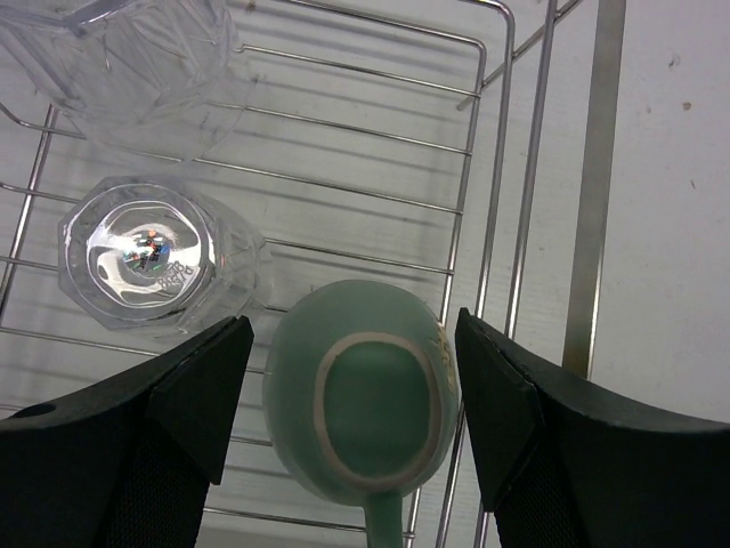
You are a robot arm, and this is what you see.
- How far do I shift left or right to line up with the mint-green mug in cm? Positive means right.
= +0.6
